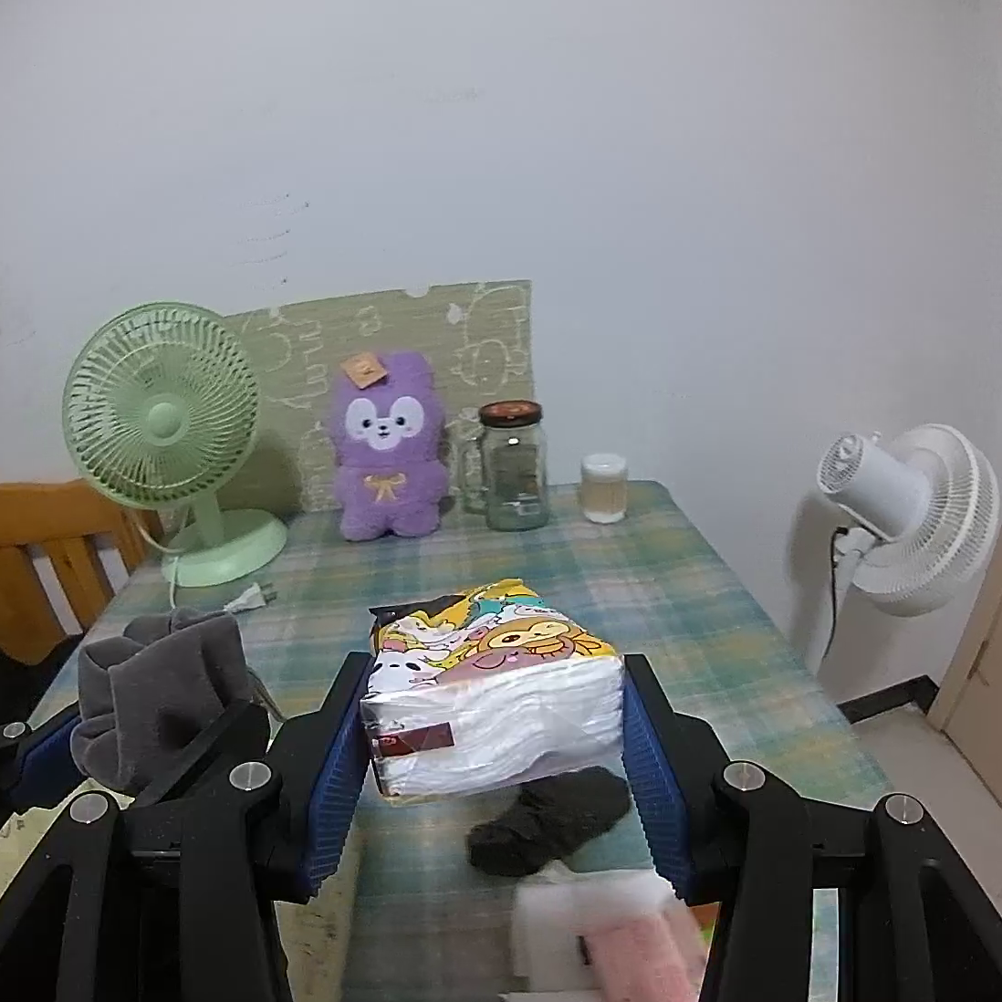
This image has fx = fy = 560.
| the pink packet @ (646,980) camera range | 189mm |
| the dark sock @ (545,819) observed depth | 277mm |
| greater camera distance (the purple plush toy @ (386,454), the green desk fan @ (172,445)) | the purple plush toy |
| the white floor fan @ (910,518)/the cartoon-printed tissue pack @ (491,692) farther from lens | the white floor fan |
| estimated width of the purple plush toy @ (386,454) | 127mm |
| the purple plush toy @ (386,454) longest dimension | 221mm |
